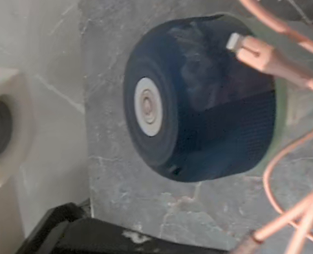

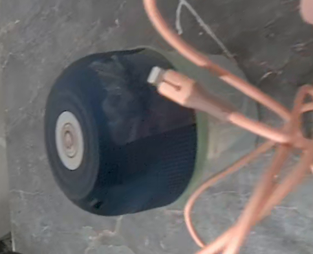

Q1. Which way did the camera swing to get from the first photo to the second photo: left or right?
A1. right

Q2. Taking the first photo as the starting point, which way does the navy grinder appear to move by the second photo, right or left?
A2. left

